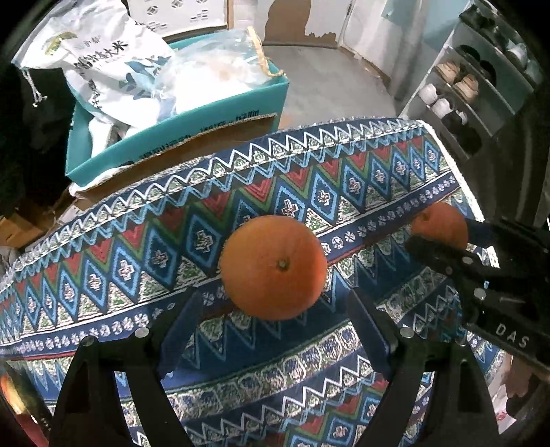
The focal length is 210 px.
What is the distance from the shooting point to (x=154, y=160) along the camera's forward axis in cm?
24.6

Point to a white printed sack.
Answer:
(103, 62)

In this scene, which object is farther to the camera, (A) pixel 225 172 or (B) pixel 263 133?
(B) pixel 263 133

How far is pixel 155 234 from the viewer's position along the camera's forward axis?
5.60 inches

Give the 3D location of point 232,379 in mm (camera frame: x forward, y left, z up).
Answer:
(132, 32, -114)

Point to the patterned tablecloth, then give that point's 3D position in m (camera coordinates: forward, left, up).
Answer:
[103,275], at (0.129, 0.140, -0.036)

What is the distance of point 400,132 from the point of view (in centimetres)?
20.4

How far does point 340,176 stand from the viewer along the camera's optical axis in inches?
7.35

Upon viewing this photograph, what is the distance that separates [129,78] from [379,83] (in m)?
1.384

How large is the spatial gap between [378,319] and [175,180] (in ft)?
0.539

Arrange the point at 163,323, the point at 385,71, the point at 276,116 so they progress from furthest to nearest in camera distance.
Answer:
the point at 385,71, the point at 276,116, the point at 163,323

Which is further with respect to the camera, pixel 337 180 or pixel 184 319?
pixel 337 180

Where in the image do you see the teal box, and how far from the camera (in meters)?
[220, 113], 0.246 meters

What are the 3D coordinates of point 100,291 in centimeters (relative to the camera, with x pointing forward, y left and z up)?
(12.6, 14.4, -4.9)

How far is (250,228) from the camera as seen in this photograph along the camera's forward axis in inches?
4.70

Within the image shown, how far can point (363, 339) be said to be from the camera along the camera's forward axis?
3.30 inches

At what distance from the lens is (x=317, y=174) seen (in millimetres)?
180

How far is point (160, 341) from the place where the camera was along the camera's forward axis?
0.212 ft

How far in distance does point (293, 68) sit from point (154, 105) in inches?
38.33

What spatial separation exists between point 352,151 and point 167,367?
22.2 centimetres

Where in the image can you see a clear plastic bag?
[220,72]
